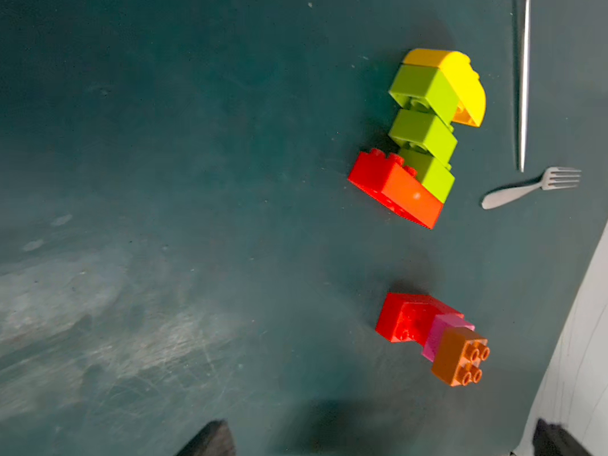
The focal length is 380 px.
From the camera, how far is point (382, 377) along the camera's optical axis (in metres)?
0.332

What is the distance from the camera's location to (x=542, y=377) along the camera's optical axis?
0.655m

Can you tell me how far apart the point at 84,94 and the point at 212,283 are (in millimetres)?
94

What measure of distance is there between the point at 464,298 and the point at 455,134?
0.174m

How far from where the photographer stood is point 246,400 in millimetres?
248

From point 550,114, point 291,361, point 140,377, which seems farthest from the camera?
point 550,114

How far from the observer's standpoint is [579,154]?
0.460 m

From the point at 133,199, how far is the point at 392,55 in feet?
0.533

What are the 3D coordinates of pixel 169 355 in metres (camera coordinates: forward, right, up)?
(0.211, -0.064, -0.060)

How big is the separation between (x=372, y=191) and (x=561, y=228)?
0.428 m

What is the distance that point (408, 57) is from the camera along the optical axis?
0.775ft

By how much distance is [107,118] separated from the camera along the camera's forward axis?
166mm

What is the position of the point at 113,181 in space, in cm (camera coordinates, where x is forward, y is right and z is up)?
(17.4, -7.3, 1.7)

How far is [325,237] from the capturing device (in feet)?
0.804

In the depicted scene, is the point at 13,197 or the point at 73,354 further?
the point at 73,354

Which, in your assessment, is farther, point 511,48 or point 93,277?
point 511,48

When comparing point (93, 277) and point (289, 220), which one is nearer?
point (93, 277)

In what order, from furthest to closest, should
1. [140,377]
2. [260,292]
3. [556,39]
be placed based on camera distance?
1. [556,39]
2. [260,292]
3. [140,377]

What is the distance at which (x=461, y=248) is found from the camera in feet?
1.143

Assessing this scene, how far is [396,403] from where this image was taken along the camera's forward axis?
35.8 centimetres

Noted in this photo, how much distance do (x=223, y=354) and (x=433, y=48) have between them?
22.6 cm

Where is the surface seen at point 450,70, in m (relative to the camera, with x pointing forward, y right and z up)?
(0.220, 0.089, 0.090)

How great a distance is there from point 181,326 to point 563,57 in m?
0.428
